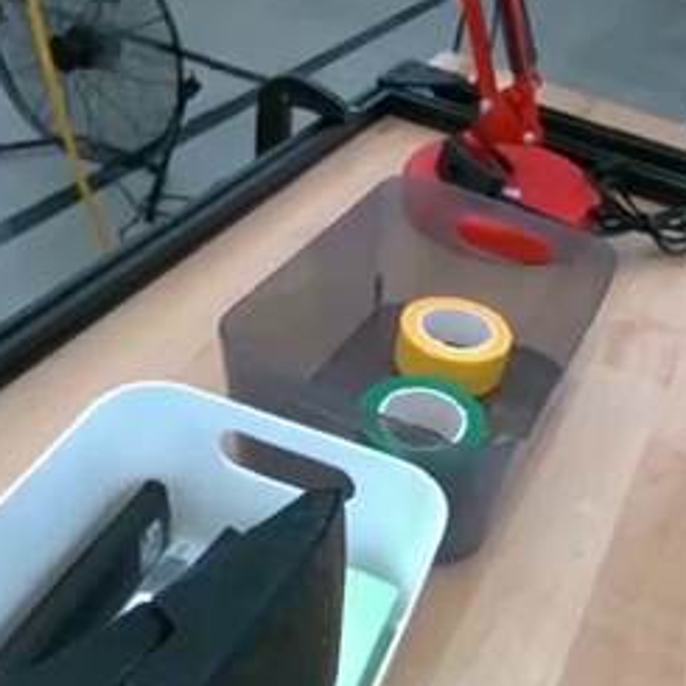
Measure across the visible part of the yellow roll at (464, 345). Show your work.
Real size ≈ 6.1 cm
Opposite edges: (398, 326), (508, 358)
Size in pixels = sqrt((508 - 398)^2 + (358 - 326)^2) = 115 px
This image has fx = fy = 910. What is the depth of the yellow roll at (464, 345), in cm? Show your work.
Depth = focal length * real size / size in pixels = 910 * 6.1 / 115 = 48.3 cm
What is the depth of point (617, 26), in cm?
359.4
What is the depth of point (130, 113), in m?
2.224
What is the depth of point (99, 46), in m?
2.128
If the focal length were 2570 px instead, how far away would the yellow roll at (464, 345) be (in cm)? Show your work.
Depth = focal length * real size / size in pixels = 2570 * 6.1 / 115 = 136.3 cm
